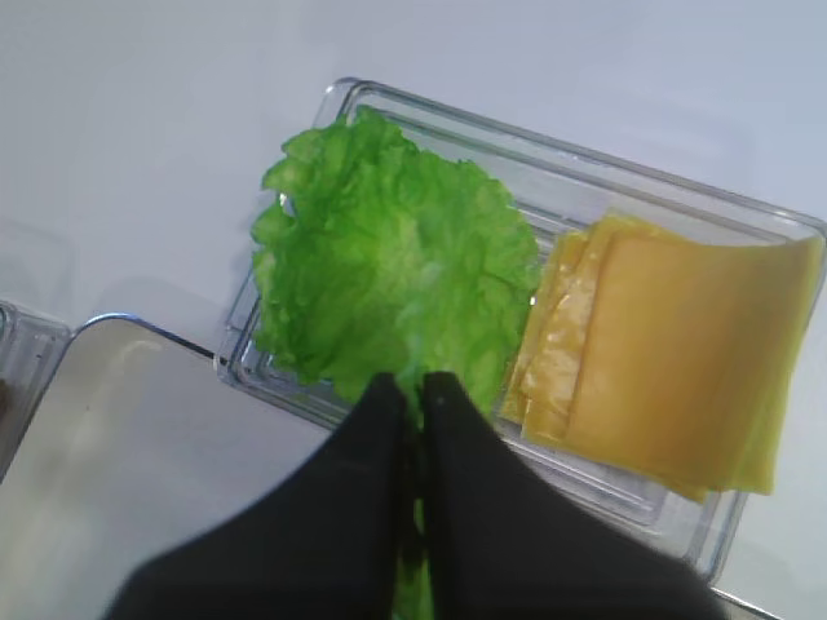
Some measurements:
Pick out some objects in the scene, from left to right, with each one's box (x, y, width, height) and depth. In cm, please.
- clear plastic tray: [0, 302, 70, 178]; 34.1 cm
- white cutting board: [0, 319, 327, 301]; 32.2 cm
- clear plastic tray: [217, 79, 610, 502]; 30.8 cm
- yellow cheese slice: [500, 231, 88, 193]; 26.7 cm
- yellow cheese slice: [565, 234, 258, 256]; 23.6 cm

